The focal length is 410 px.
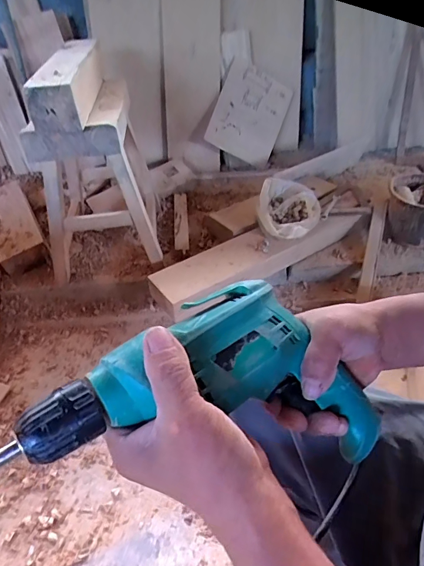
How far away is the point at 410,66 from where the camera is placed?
65.38 inches

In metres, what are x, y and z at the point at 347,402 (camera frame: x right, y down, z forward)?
(0.116, 0.102, 0.348)

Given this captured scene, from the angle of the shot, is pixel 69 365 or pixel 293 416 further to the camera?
pixel 69 365

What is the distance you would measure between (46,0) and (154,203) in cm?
102.7

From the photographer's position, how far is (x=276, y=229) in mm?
1203

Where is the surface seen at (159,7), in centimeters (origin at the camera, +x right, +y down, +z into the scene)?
(-19.6, -102.3, 151.3)

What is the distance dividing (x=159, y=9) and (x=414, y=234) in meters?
1.227

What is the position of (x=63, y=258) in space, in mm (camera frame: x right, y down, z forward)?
(-454, -74, 1248)

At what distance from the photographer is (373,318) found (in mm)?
357

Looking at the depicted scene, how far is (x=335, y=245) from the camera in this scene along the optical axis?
1304 millimetres

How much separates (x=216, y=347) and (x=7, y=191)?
151.8cm

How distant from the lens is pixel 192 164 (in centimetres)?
171.0

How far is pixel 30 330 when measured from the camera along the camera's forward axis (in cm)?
126.2

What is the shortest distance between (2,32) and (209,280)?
132.2 cm

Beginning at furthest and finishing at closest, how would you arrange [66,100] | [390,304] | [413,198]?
[413,198]
[66,100]
[390,304]

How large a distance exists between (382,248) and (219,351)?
1131 millimetres

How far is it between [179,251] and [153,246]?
0.121 metres

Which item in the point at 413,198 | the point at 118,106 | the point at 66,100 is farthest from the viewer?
the point at 413,198

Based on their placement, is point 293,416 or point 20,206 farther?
point 20,206

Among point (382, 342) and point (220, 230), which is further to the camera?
point (220, 230)

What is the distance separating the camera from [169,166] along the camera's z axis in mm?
1636

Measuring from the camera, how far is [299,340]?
337 millimetres

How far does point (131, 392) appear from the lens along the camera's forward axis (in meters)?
0.267
